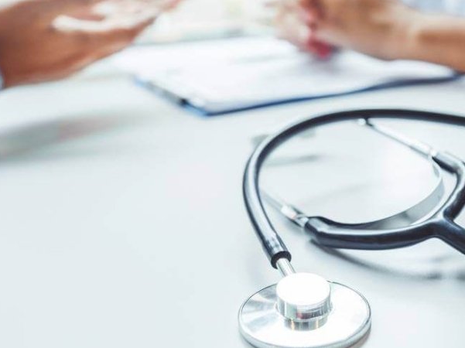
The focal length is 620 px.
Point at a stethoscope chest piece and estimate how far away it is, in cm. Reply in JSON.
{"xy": [305, 317], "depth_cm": 18.2}
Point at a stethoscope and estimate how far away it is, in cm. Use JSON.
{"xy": [435, 216], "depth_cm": 21.0}
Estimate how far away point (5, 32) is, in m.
0.460
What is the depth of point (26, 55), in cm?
47.7
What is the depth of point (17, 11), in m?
0.469
